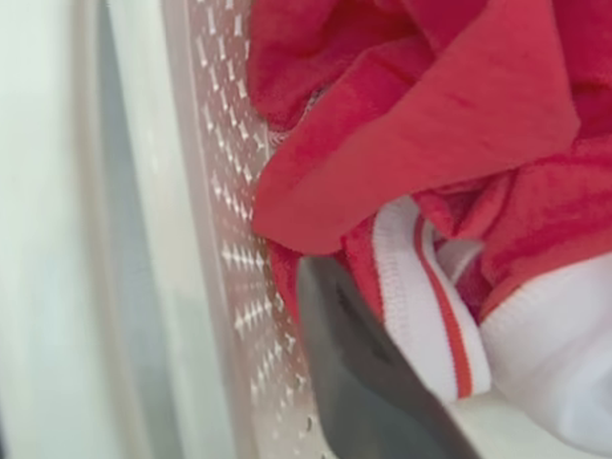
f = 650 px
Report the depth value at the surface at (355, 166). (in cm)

~13.2 centimeters

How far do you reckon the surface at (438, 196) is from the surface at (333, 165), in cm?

~2.3 centimeters

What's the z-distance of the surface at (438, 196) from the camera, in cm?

~14.0 centimeters

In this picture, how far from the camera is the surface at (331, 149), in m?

~0.147 meters

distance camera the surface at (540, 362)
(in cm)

~14.6 centimeters

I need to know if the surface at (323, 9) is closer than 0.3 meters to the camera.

Yes

